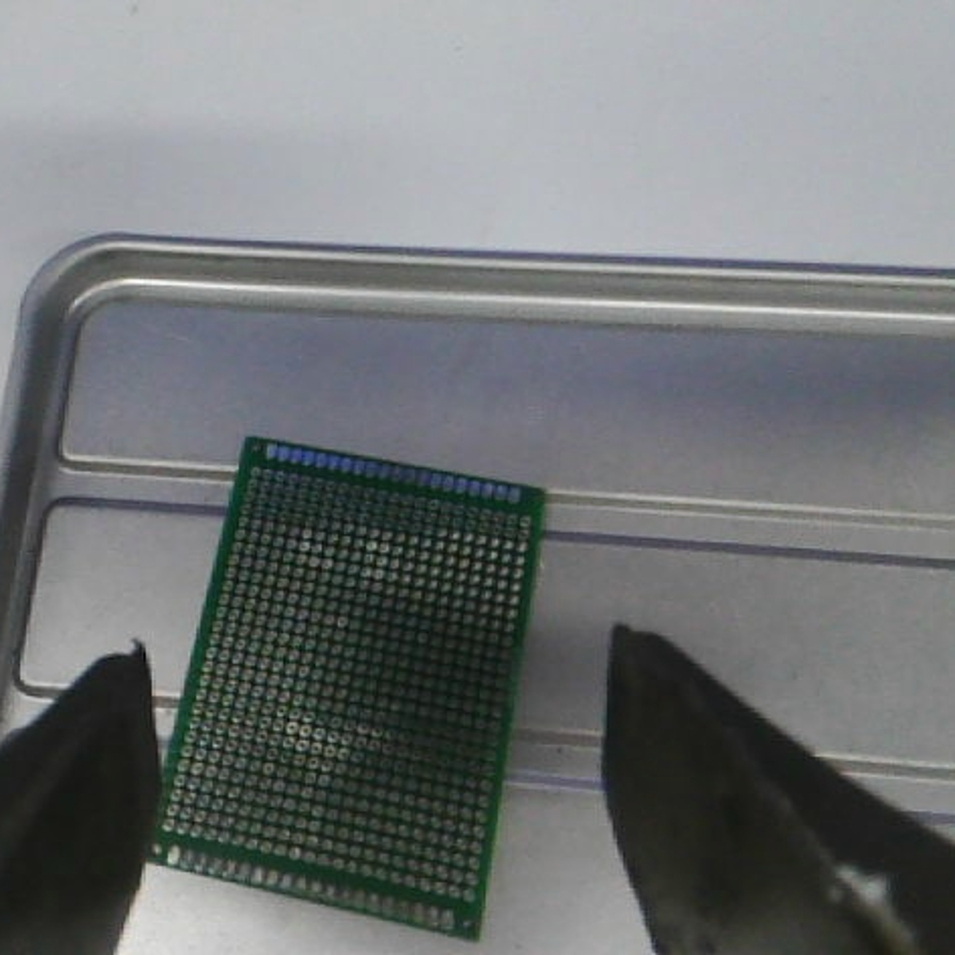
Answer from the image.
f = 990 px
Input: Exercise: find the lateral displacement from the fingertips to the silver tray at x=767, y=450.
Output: 75 millimeters right
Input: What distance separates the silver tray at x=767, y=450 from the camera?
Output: 194 millimeters
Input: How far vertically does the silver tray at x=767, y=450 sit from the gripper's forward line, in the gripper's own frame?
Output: 2 millimeters up
